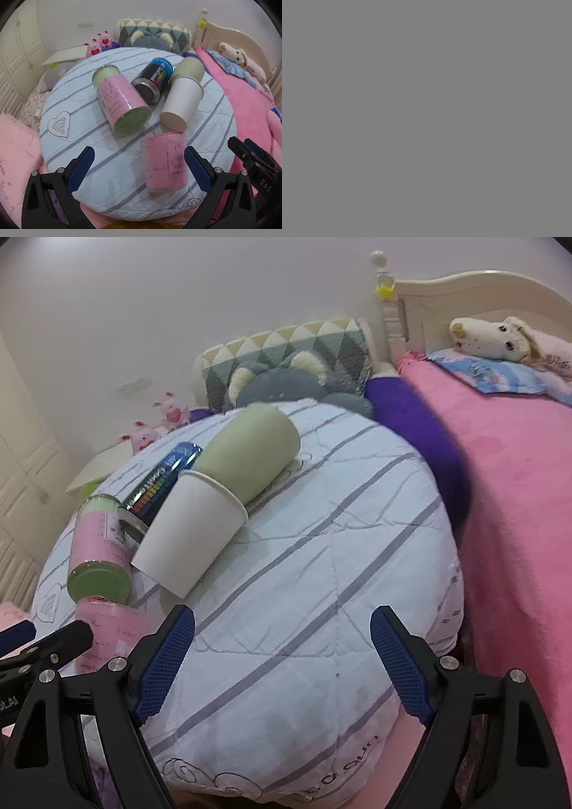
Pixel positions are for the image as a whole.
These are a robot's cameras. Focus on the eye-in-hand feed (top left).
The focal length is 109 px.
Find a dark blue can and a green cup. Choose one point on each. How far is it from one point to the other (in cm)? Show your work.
Dark blue can: pixel (155, 80), depth ~ 18.9 cm
Green cup: pixel (189, 69), depth ~ 21.3 cm
Offset in the image plane ~ 9.5 cm
Depth offset = 21.3 - 18.9 = 2.4 cm
Total distance = sqrt(offset in the image plane**2 + depth offset**2) = sqrt(9.5**2 + 2.4**2) = 9.8 cm
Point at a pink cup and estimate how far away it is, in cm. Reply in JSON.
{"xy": [165, 161], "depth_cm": 10.8}
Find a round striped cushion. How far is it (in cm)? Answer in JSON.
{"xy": [84, 141], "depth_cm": 17.1}
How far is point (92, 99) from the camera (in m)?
0.227
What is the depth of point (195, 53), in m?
0.812
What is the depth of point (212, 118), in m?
0.212
